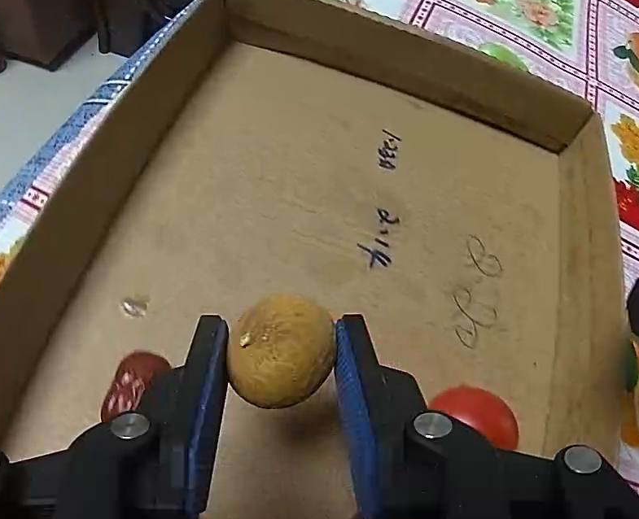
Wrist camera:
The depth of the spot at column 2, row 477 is 0.064 m.
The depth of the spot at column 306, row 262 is 0.197 m.
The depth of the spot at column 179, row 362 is 0.171 m.
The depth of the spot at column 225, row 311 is 0.182 m.
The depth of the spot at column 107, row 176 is 0.180 m.
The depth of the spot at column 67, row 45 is 1.234 m.
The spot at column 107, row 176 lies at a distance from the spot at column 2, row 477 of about 0.138 m.
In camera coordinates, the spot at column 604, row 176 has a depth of 0.205 m.
